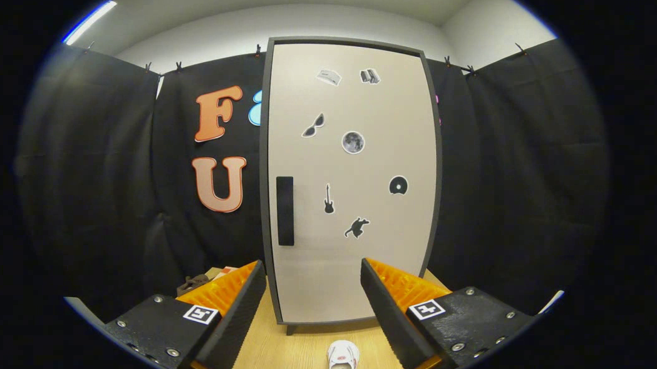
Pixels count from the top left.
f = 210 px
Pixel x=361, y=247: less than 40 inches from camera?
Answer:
Yes
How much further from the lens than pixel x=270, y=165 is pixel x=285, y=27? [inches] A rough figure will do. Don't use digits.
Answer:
Twenty-four inches
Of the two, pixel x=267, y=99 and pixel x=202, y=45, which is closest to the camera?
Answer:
Pixel x=267, y=99
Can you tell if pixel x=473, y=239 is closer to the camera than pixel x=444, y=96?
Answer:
Yes
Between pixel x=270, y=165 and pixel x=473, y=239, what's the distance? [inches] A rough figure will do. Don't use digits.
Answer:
Forty-two inches
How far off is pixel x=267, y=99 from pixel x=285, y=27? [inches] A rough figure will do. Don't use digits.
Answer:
Forty-eight inches
